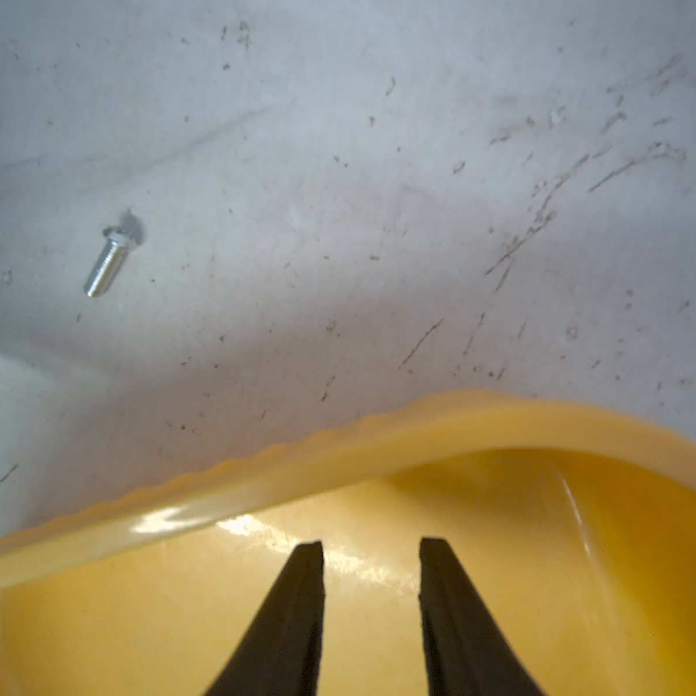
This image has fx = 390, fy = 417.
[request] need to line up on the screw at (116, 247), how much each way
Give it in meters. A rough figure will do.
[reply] Left by 0.08m, then up by 0.06m
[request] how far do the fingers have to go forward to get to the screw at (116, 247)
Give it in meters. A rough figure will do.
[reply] About 0.06m
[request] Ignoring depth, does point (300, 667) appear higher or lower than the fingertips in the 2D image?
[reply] Lower
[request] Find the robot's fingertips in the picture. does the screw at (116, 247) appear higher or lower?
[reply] Higher
